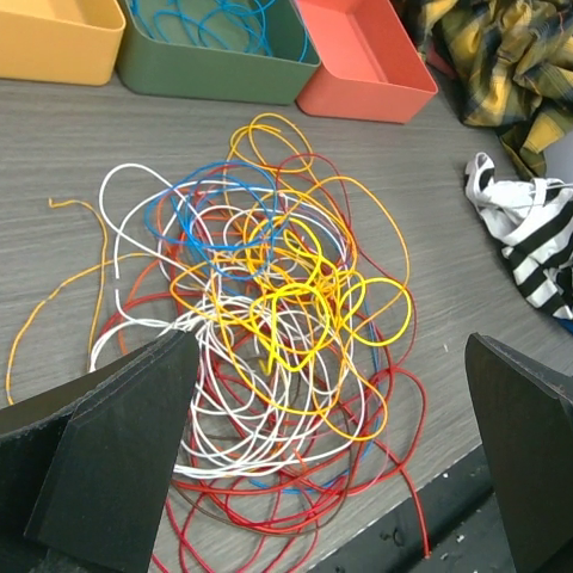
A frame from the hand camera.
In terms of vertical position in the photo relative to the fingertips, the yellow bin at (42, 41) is further up.
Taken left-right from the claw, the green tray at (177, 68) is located 0.130 m to the left.
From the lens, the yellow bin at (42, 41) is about 0.321 m away.
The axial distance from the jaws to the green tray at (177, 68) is 0.307 m.
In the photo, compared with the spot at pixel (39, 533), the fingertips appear higher.
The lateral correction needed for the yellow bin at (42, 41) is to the left.
